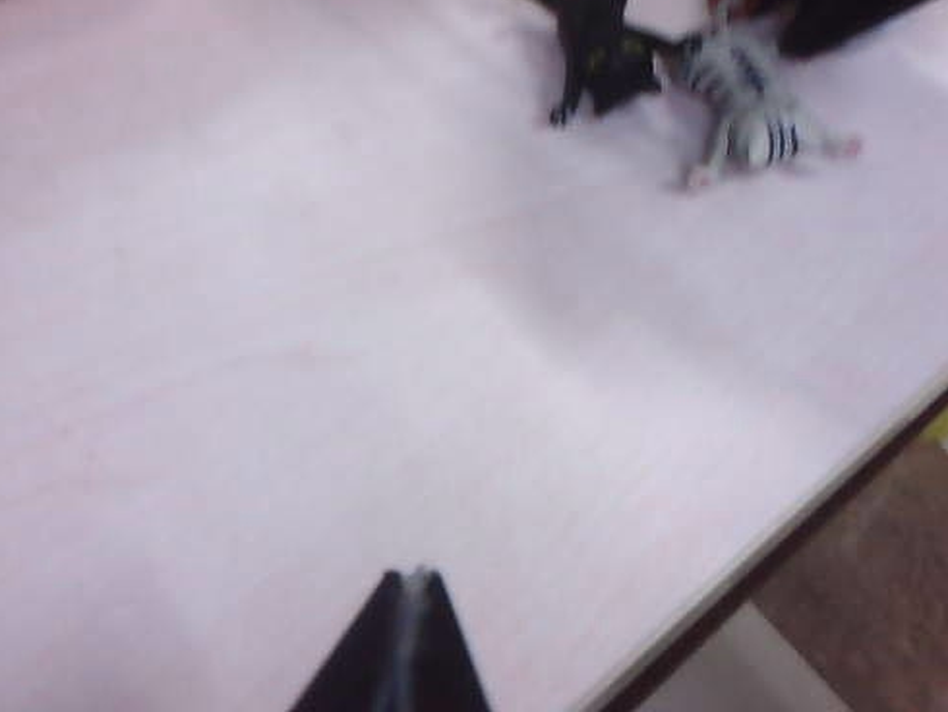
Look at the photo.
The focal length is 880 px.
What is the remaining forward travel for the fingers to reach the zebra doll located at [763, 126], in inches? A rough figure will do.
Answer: 6
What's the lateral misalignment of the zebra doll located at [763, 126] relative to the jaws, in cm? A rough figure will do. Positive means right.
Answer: +7
